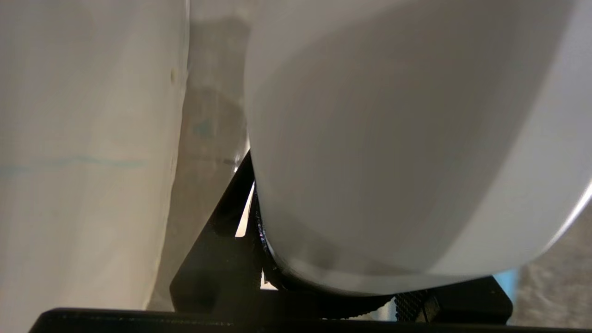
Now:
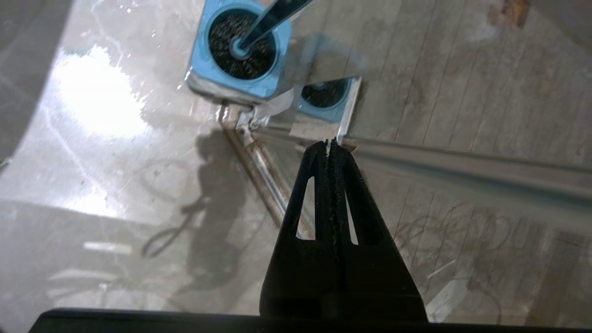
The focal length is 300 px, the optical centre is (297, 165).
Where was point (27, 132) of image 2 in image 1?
out of view
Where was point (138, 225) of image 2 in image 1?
out of view
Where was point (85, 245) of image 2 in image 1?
out of view
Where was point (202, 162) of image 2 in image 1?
out of view
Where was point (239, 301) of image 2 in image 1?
out of view
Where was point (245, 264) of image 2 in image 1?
out of view
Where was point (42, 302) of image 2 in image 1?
out of view
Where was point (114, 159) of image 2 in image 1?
out of view
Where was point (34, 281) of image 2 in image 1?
out of view
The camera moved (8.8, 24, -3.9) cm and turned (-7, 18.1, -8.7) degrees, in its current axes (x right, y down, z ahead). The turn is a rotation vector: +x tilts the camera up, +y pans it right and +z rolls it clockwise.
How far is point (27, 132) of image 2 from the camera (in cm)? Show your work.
In image 1: out of view, so can't triangulate
Depth ≈ 39.8 cm
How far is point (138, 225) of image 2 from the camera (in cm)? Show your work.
In image 1: out of view, so can't triangulate
Depth ≈ 47.0 cm
